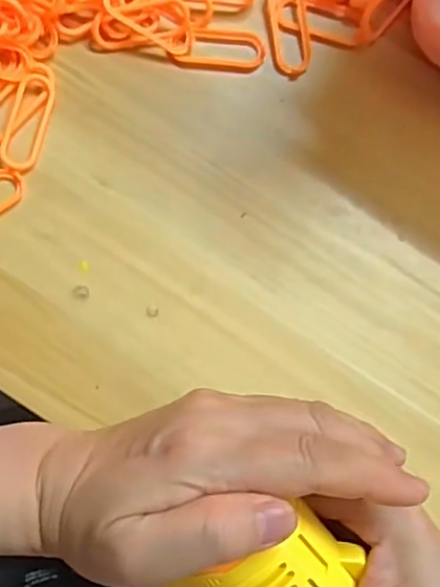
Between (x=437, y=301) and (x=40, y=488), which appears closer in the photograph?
(x=40, y=488)

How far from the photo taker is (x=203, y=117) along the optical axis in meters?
0.36

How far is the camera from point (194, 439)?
8.55 inches

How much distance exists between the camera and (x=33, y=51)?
0.35 m

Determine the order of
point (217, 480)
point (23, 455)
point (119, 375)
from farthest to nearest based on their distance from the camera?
point (119, 375) → point (23, 455) → point (217, 480)

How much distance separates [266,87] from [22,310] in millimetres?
185

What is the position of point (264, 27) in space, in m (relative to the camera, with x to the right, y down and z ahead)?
(0.024, -0.151, 0.381)

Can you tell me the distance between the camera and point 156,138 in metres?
0.35

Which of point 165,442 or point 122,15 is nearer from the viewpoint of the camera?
point 165,442

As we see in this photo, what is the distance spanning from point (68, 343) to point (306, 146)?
0.17 metres

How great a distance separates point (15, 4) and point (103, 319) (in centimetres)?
16.9

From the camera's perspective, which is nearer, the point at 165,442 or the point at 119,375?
the point at 165,442

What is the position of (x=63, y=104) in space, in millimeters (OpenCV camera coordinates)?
(-86, -103, 349)

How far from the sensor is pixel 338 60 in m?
0.38

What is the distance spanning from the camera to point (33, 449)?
239mm

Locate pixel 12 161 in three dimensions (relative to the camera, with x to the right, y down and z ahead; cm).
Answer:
(-11.2, -7.0, 33.8)

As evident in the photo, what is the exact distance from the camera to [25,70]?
1.138 feet

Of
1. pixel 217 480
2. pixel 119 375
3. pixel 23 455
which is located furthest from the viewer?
pixel 119 375

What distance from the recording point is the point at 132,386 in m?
0.32

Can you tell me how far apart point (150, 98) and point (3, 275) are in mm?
127

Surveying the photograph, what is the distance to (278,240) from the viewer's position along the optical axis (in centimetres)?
35.1

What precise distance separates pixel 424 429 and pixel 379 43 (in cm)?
22.1

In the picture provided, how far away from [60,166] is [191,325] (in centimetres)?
11.2
